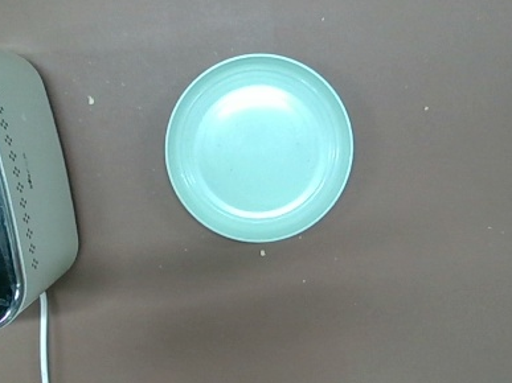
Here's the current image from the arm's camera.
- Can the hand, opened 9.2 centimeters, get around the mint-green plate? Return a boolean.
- false
